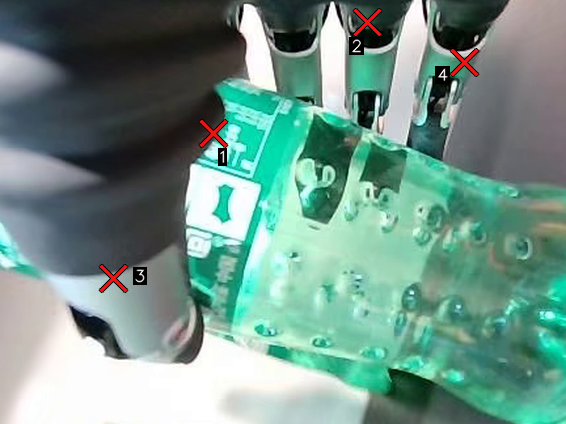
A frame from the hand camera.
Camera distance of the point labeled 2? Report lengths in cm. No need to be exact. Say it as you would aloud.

eleven centimetres

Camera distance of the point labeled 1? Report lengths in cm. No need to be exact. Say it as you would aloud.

six centimetres

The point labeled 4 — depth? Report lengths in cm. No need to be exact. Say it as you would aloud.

twelve centimetres

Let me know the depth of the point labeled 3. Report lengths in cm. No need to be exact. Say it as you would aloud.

seven centimetres

